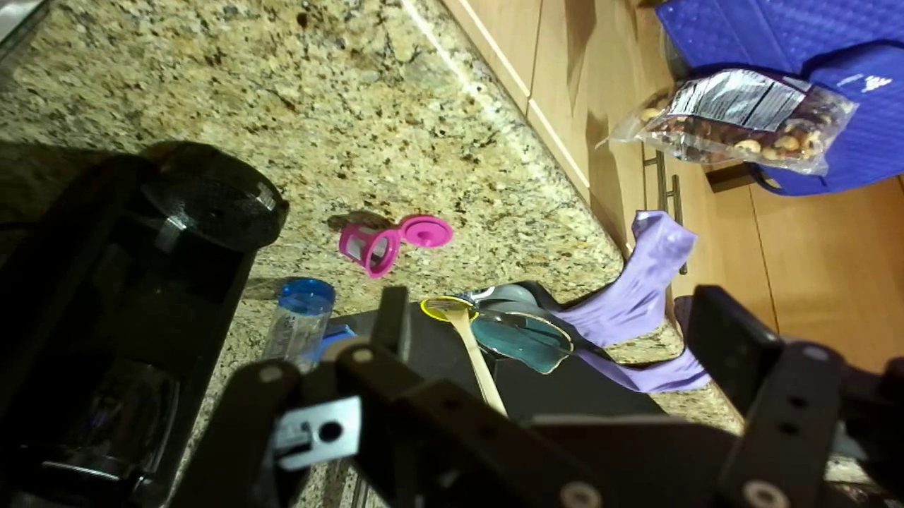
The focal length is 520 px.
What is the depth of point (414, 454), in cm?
9.5
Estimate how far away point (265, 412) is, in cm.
9.5
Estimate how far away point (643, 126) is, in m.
0.551
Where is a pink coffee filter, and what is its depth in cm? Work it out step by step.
Location: (366, 247)
Edge pixels: (343, 254), (451, 238)
Size in pixels = sqrt((451 - 343)^2 + (254 - 238)^2) = 109 px
Actual size: about 10.9 cm
Depth = focal length * actual size / size in pixels = 520 * 10.9 / 109 = 52.0 cm
